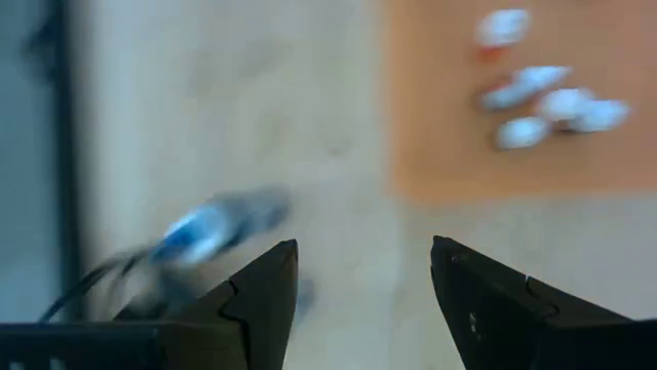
sideways move to the blurred blue bottle seen at 205,228 = Left 8.5 cm
the blurred blue bottle seen at 205,228 offset from fingertips along pointing direction = 8.0 cm
